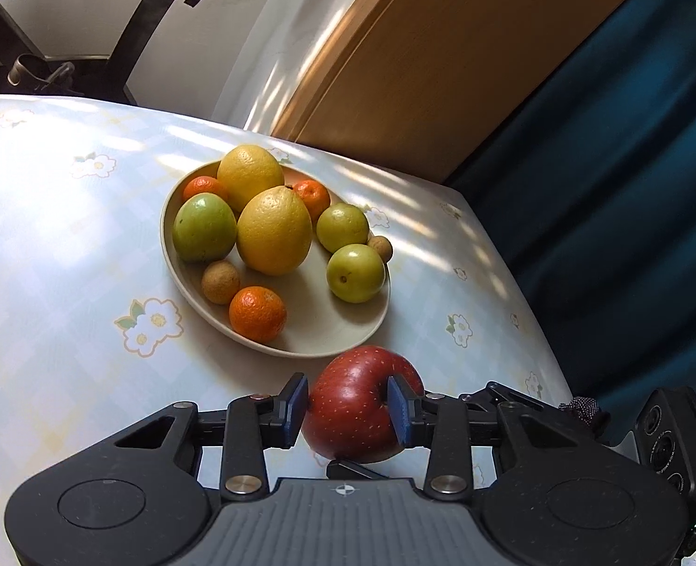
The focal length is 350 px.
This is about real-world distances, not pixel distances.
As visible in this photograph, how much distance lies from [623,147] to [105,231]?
27.65 inches

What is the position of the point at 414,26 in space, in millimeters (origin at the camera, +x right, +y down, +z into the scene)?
(82, -318, 339)

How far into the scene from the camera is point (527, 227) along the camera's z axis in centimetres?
58.2

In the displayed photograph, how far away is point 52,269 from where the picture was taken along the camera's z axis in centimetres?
17.1

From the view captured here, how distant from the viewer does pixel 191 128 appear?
329 millimetres

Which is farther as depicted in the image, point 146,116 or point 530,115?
point 530,115

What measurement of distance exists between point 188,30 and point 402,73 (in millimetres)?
691

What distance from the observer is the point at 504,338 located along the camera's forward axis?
417 millimetres

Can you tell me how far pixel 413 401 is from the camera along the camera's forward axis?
0.367ft

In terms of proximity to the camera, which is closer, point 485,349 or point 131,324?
point 131,324

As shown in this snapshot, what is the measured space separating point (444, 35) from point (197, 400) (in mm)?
477

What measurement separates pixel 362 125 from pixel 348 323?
0.322 m

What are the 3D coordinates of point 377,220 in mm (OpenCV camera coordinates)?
(35, -74, 406)

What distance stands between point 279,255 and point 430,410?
0.526 ft

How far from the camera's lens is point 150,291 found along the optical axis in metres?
0.208

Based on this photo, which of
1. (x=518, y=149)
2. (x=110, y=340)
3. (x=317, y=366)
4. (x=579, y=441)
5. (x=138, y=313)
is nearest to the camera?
(x=579, y=441)

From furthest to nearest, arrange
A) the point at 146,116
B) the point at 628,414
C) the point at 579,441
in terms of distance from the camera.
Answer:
the point at 628,414 → the point at 146,116 → the point at 579,441

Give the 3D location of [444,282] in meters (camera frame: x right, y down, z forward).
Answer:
(0.117, -0.001, 0.409)

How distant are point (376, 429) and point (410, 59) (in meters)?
0.437

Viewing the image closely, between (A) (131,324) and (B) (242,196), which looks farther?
(B) (242,196)

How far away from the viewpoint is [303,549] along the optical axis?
0.139 feet

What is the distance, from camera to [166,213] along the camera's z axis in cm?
21.8

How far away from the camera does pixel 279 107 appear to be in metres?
0.518
